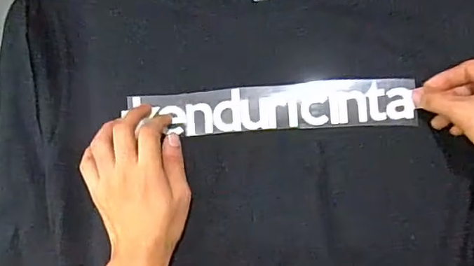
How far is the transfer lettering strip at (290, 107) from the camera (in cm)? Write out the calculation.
Opposite edges: (127, 108), (410, 93)
Physical size: about 29.6 cm
Size in the image = sqrt((410 - 127)^2 + (108 - 93)^2) = 283 px
Focal length: about 480 px
Depth = focal length * physical size / size in the image = 480 * 29.6 / 283 = 50.2 cm
